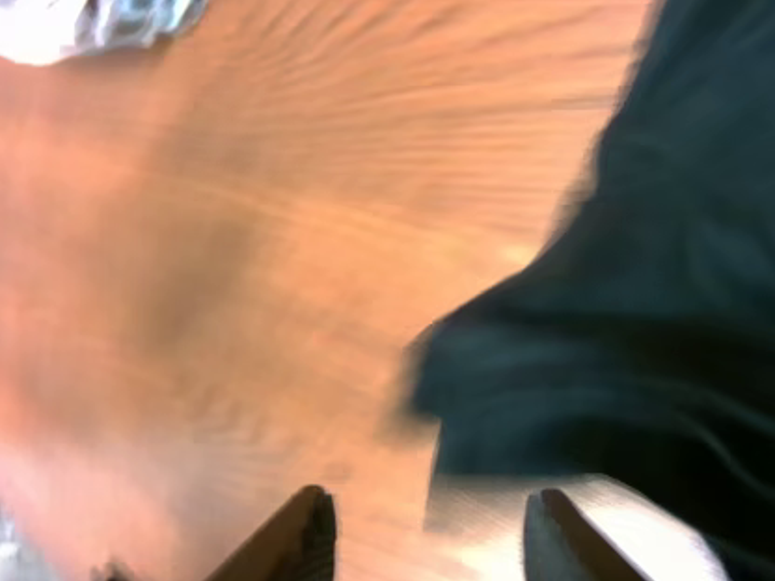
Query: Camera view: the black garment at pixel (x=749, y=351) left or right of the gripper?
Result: Right
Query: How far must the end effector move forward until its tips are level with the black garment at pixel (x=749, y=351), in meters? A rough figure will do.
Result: 0.15 meters
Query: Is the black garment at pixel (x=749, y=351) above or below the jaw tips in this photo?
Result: Above
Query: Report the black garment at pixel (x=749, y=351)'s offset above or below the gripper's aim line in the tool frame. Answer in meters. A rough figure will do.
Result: Down: 0.05 meters
